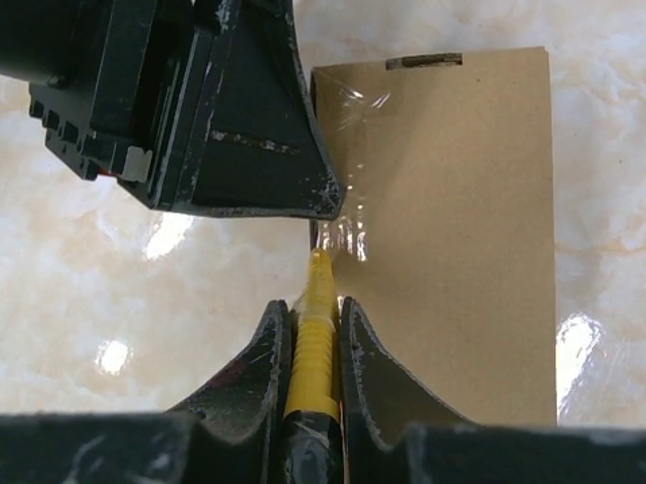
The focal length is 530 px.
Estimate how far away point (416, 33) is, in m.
0.26
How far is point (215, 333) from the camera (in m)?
0.28
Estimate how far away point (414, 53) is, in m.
0.26
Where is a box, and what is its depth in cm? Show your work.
Pixel: (438, 243)
Endpoints: (321, 244), (553, 236)
Size in pixels = √((553 − 321)² + (244 − 236)²) = 232 px
True size ≈ 8.9 cm
Distance = focal length × true size ÷ size in pixels = 530 × 8.9 ÷ 232 = 20.3 cm
